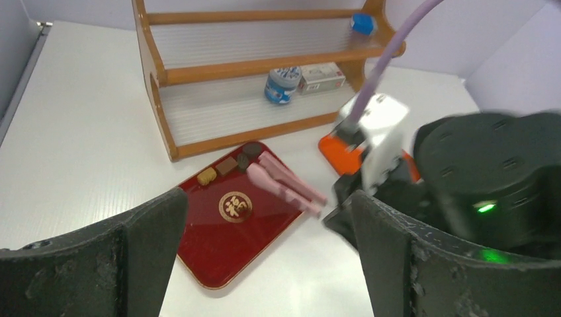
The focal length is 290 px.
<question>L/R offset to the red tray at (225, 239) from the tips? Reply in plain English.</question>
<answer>With respect to the gripper tips, the lateral displacement of the red tray is 3.2in left.</answer>
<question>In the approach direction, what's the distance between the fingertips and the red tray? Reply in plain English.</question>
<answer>The approach depth from the fingertips to the red tray is about 4.1in.</answer>
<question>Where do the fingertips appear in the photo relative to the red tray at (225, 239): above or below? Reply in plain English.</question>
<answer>In the photo, the fingertips are above the red tray at (225, 239).</answer>
